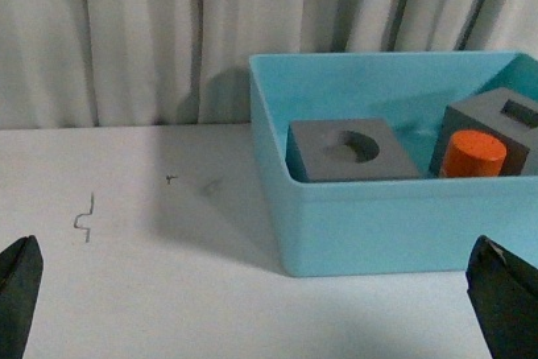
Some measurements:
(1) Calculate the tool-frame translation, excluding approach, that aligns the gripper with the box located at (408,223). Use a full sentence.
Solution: To center the box located at (408,223) on the tool axis, the gripper moves 15.3 cm right and 19.2 cm down.
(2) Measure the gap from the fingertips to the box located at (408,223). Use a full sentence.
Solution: Right now, the box located at (408,223) is 33.9 cm from the gripper tips.
